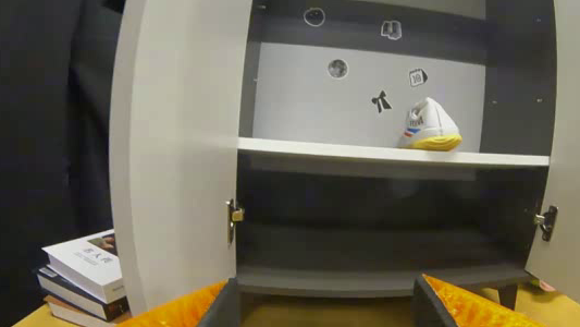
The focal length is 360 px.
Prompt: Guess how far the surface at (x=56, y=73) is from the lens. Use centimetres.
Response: The camera sees the surface at (x=56, y=73) at a depth of 70.2cm.

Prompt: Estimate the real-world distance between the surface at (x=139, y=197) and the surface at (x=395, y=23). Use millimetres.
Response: From the surface at (x=139, y=197) to the surface at (x=395, y=23) it is 642mm.

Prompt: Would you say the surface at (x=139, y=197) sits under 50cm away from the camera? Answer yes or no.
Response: Yes

